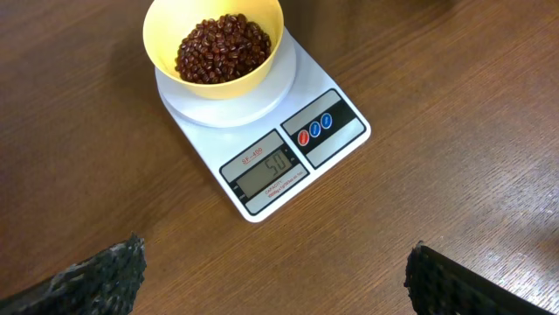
**how much left or right till im lined up with the display @ x=274, y=164
Report lengths in m. Number only. Count left as positive.**
+0.005

**Horizontal and vertical move so the jaws point at the pale-yellow bowl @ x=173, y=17? Report lengths in m. Number only. Positive means left and down.**
+0.101, -0.075

**Exercise: find the lateral displacement from the fingertips to the white scale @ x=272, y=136. Report lengths in m. Number only. Positive means left.**
+0.007

**Range to the white scale? Report lengths in m. Number only.**
0.276

**Still short of the display @ x=274, y=164 after the jaws advance 0.088 metres straight ahead? (yes/no)**
Yes

